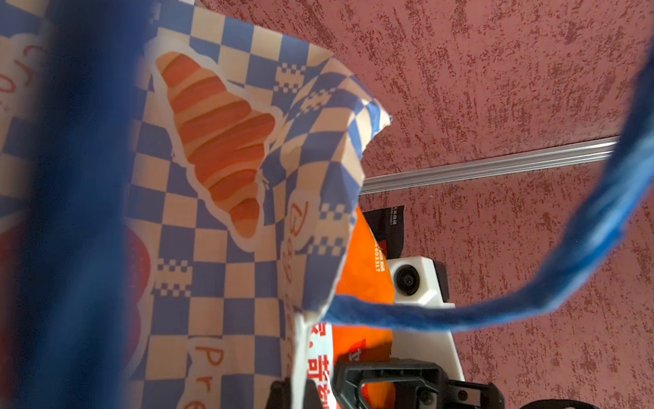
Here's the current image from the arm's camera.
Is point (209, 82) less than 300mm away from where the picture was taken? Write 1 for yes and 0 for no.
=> 1
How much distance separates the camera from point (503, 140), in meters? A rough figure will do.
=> 0.80m from the camera.
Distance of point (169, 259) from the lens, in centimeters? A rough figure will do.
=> I'd say 12cm.
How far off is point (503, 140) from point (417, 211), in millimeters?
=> Just about 259mm.
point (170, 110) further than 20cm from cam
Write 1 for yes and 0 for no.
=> 0
